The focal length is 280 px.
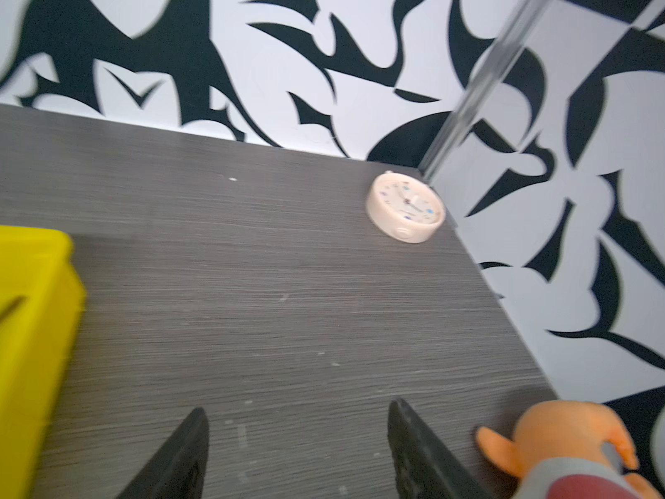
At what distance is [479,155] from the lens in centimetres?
56.8

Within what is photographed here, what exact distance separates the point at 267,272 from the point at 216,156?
0.243 metres

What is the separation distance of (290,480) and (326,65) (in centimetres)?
52.2

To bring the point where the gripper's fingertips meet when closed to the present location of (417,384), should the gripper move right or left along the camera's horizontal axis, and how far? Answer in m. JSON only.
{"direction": "right", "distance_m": 0.096}

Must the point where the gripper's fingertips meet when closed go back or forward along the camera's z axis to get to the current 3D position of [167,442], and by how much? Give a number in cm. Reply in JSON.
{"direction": "back", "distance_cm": 2.3}

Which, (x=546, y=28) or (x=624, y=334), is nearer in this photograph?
(x=624, y=334)

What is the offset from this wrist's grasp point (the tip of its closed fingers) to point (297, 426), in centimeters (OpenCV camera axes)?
(-2.4, 9.6, 15.2)

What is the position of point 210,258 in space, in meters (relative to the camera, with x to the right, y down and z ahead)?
(-0.148, 0.010, 0.323)

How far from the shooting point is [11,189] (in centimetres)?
30.4

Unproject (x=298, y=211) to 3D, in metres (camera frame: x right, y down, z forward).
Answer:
(-0.054, -0.053, 0.422)

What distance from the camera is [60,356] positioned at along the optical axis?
0.207 m

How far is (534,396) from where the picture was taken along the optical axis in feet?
1.128

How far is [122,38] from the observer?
38.8cm

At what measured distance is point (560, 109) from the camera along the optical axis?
44.3 cm

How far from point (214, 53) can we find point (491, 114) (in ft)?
1.626

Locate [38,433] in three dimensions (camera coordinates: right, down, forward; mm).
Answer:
(-209, 122, 180)

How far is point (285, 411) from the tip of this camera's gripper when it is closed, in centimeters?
18.2

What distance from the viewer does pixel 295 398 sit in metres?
0.259

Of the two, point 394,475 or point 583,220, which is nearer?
point 394,475

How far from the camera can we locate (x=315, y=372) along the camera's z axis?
0.918ft

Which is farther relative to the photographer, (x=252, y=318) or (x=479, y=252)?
(x=479, y=252)

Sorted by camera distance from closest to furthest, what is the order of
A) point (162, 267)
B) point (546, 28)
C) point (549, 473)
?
point (549, 473) < point (162, 267) < point (546, 28)

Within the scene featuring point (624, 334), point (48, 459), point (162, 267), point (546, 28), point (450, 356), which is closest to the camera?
point (48, 459)

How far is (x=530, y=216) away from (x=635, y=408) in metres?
0.257

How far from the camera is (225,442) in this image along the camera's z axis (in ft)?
0.732

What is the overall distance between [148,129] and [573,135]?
662 mm

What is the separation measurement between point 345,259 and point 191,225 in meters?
0.207
